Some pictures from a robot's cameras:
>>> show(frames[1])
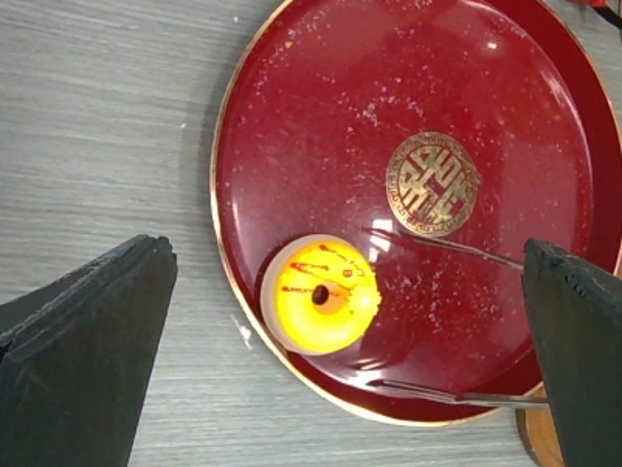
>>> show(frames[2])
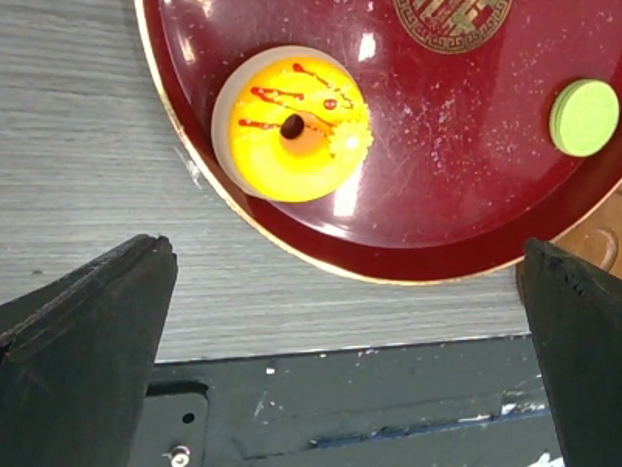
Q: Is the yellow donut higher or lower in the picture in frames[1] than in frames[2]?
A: lower
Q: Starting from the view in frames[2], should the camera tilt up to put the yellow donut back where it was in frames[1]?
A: yes
